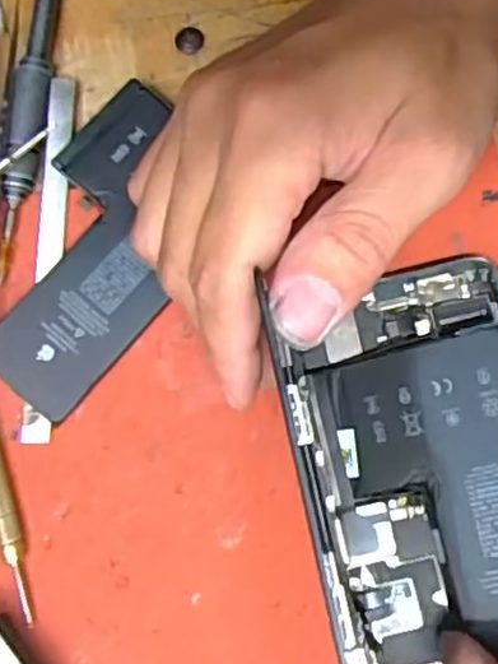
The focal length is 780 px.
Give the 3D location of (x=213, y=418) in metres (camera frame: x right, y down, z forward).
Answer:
(-0.012, 0.029, 0.268)

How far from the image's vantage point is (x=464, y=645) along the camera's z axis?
22.9 cm

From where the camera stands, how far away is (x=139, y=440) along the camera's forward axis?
269 mm

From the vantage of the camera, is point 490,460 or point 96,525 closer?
point 490,460

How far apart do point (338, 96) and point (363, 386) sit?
10.0cm

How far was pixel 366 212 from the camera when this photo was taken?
0.649ft

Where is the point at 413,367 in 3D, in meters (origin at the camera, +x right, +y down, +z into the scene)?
(0.053, 0.011, 0.251)

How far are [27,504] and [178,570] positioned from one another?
0.05 meters

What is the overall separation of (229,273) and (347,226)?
3.3 centimetres

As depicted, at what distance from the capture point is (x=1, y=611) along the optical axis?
26.3 centimetres

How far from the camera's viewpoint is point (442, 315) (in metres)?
0.26

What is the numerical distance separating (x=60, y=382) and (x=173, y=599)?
0.260 feet

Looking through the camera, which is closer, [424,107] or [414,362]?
[424,107]

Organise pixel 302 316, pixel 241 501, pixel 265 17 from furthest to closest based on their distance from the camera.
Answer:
pixel 265 17
pixel 241 501
pixel 302 316

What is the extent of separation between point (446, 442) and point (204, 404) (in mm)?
81

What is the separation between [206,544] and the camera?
10.36 inches

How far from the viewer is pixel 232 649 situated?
0.26 meters

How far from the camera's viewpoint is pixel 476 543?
0.785ft

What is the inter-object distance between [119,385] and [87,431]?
1.8cm

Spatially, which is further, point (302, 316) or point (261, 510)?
point (261, 510)

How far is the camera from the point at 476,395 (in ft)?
0.80

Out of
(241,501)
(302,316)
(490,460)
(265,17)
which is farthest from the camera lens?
(265,17)

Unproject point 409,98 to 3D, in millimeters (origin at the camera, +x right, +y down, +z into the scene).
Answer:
(42, -61, 200)
